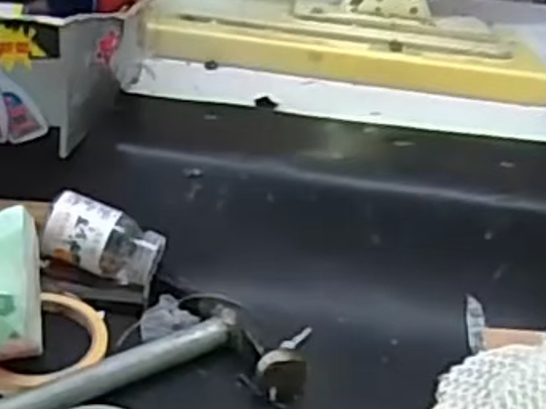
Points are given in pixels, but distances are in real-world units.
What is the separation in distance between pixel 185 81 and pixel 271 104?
84 mm

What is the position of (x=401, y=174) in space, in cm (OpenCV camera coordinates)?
(10.0, -2.4, 75.1)

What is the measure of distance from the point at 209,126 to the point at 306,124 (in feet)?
0.280

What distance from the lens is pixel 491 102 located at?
86.7 cm

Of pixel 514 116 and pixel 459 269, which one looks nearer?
pixel 459 269

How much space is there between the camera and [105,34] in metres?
0.678

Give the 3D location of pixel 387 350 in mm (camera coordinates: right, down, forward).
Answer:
(79, 103, 670)

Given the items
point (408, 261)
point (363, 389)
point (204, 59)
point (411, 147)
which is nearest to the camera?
point (363, 389)

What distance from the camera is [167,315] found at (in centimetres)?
65.5

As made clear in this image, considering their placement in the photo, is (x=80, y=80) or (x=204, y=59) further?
(x=204, y=59)

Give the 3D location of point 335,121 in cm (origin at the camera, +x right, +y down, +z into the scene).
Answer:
(5.2, -7.2, 80.5)

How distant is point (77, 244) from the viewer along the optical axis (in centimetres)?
65.0

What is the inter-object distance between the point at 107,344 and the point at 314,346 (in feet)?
0.484

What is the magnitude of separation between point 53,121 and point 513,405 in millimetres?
369

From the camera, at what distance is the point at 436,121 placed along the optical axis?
2.735ft

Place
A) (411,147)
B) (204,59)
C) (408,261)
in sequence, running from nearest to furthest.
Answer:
1. (408,261)
2. (411,147)
3. (204,59)

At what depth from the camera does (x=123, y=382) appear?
1.915ft

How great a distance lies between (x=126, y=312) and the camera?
2.170 ft

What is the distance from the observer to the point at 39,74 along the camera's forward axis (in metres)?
0.651

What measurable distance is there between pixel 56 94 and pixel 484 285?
13.79 inches

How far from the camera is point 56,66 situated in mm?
651

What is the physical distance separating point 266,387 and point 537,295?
235 mm
